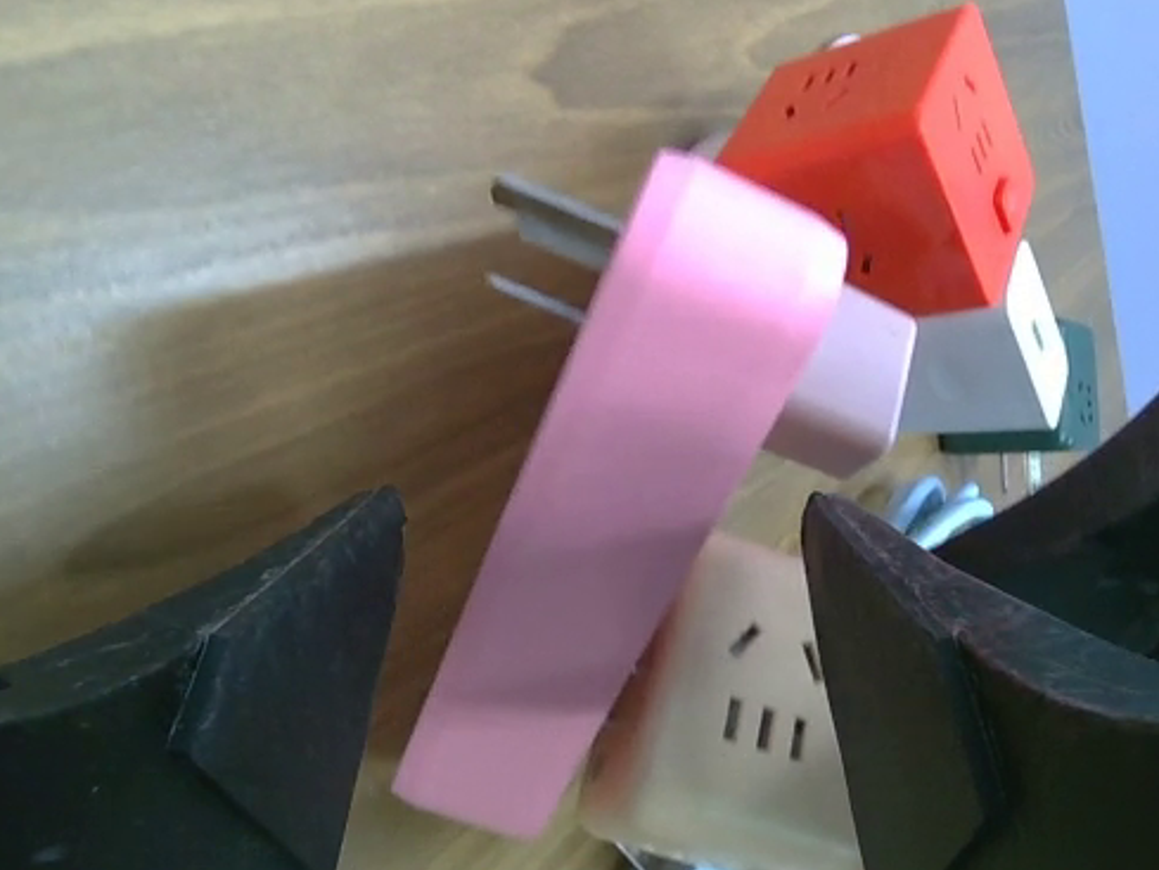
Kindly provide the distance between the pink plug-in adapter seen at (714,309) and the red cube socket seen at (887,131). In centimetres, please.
10.7
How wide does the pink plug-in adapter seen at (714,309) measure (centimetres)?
3.0
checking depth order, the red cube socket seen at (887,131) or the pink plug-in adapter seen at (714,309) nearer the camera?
pink plug-in adapter
